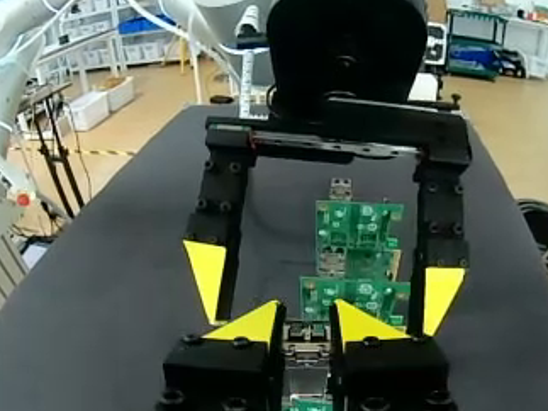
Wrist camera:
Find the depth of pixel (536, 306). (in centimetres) 30.7 cm.
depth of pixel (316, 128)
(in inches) 6.6 in.
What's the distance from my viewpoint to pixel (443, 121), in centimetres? 15.6 cm.
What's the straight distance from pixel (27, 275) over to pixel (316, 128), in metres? 0.470 m.
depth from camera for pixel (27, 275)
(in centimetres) 41.6 cm.
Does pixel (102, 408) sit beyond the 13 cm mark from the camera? Yes.
